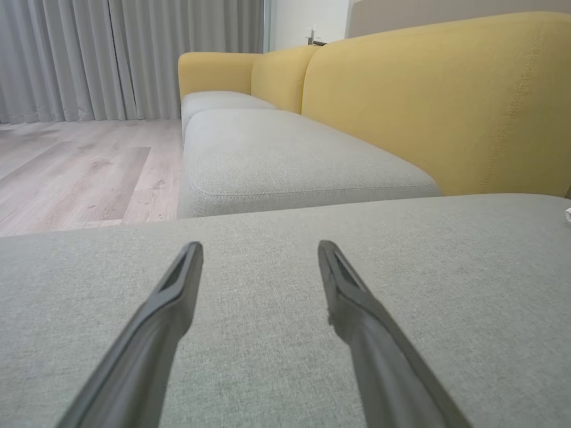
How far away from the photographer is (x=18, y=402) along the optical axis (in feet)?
0.412

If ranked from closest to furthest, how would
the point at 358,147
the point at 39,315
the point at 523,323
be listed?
1. the point at 39,315
2. the point at 523,323
3. the point at 358,147

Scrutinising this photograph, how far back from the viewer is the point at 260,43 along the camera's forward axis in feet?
11.024

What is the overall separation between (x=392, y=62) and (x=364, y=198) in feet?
1.811

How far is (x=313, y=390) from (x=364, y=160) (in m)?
0.585

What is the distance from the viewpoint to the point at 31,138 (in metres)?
2.223

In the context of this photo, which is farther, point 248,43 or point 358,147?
point 248,43

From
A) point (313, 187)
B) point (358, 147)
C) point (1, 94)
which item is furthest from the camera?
point (1, 94)

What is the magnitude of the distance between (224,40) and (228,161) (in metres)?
3.216

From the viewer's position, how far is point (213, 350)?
165mm

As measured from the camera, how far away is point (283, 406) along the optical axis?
14.0 centimetres

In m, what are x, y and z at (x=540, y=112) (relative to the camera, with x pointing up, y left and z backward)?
(0.199, -0.499, -0.601)

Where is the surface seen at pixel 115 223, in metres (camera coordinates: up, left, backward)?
(-0.034, 0.647, -1.050)

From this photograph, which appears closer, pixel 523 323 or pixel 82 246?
pixel 523 323

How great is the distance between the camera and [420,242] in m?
0.297

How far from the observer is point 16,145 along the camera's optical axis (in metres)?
1.994

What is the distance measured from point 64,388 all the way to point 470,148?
78.7 centimetres

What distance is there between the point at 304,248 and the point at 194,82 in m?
2.700

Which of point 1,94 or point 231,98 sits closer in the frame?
point 231,98

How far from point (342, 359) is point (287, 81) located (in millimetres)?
1772

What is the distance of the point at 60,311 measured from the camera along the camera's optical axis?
18.1cm

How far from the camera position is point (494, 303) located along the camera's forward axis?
0.222 m

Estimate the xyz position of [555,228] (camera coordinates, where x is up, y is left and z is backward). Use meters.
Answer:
(-0.018, -0.324, -0.365)
